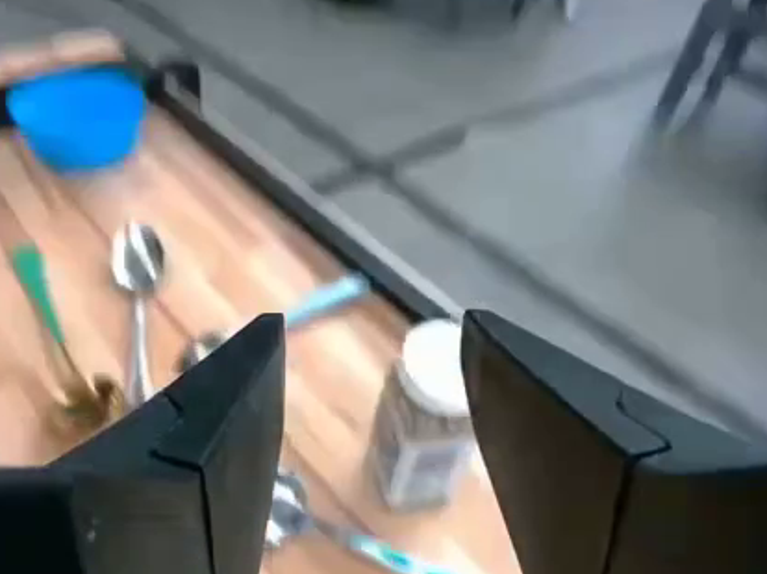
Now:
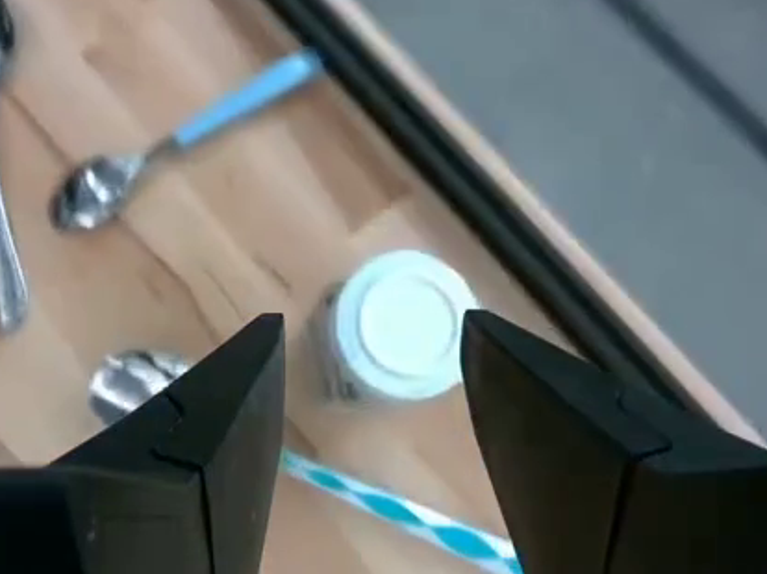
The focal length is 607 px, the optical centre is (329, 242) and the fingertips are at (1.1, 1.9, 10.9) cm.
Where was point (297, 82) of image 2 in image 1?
[349, 294]
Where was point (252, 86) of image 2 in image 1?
[318, 297]
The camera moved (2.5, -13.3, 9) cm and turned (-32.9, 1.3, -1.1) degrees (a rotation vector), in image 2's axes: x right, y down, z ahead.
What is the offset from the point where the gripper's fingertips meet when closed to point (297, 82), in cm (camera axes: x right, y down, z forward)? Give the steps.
In image 1: (349, 294)
Lens distortion: small
Corrected for the turn = (349, 294) rotated by (32.9, -1.3, 1.1) degrees = (339, -80)
Disparity in y = -80 - 82 = -162 px
Pixels from centre = -80 - 242 = -322 px
Depth = (focal length * move down - pixels from centre * move ahead) / disparity = (607 * (-13.3) - (-322) * 9) / (-162) = (-8073.1 - (-2898)) / (-162) = -5175.1 / (-162) = 31.9 cm
Right of the camera = (x - centre x) * depth / focal length = (297 - 329) * 31.9 / 607 = -1.7 cm
Down from the camera = (y - centre y) * depth / focal length = (82 - 242) * 31.9 / 607 = -8.4 cm
From the fingertips = (right, down, depth) - fingertips = (-1.7, -8.4, 31.9) - (1.1, 1.9, 10.9) = (-2.8, -10.3, 21.0) cm
Between the fingers? no
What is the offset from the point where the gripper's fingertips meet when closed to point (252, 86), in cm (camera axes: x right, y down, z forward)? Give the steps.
In image 1: (318, 297)
Lens distortion: small
Corrected for the turn = (318, 297) rotated by (32.9, -1.3, 1.1) degrees = (304, -78)
Disparity in y = -78 - 86 = -164 px
Pixels from centre = -78 - 242 = -320 px
Depth = (focal length * move down - pixels from centre * move ahead) / disparity = (607 * (-13.3) - (-320) * 9) / (-164) = (-8073.1 - (-2880)) / (-164) = -5193.1 / (-164) = 31.7 cm
Right of the camera = (x - centre x) * depth / focal length = (252 - 329) * 31.7 / 607 = -4.0 cm
Down from the camera = (y - centre y) * depth / focal length = (86 - 242) * 31.7 / 607 = -8.1 cm
From the fingertips = (right, down, depth) - fingertips = (-4.0, -8.1, 31.7) - (1.1, 1.9, 10.9) = (-5.1, -10.0, 20.8) cm
Between the fingers? no
